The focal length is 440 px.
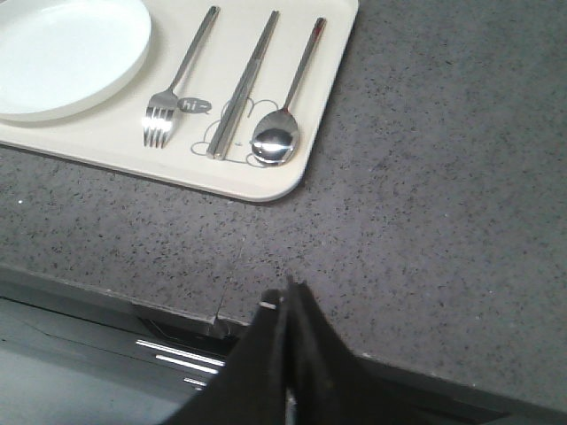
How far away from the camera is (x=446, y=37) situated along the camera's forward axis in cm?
41.1

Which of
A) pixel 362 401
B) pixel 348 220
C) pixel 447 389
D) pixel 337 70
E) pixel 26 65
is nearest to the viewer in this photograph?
pixel 362 401

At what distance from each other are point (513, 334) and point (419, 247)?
75 mm

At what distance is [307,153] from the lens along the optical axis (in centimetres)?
33.3

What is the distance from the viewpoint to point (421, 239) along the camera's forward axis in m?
0.30

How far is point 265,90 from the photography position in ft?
1.27

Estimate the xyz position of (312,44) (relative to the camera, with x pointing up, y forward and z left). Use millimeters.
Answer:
(149, 413, -30)

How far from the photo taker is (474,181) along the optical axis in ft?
1.07

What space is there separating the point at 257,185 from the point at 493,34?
0.27 m

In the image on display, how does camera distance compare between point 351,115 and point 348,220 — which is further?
point 351,115

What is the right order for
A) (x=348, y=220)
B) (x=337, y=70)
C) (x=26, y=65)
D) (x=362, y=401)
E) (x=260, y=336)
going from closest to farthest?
1. (x=362, y=401)
2. (x=260, y=336)
3. (x=348, y=220)
4. (x=337, y=70)
5. (x=26, y=65)

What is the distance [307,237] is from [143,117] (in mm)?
179

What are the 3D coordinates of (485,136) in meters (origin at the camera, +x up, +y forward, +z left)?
(0.052, 0.347, -0.161)

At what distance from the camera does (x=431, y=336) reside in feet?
0.88

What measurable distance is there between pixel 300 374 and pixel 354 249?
228 millimetres

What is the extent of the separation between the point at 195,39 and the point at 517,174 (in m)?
0.31

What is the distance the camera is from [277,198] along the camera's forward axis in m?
0.33

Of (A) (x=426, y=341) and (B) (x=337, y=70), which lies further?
(B) (x=337, y=70)

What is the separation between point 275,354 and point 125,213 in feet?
0.90

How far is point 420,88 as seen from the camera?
1.240ft

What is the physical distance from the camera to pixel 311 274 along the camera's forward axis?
0.967 ft

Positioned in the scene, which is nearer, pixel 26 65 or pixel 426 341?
pixel 426 341

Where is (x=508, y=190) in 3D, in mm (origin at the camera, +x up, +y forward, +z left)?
(8, 320, -166)
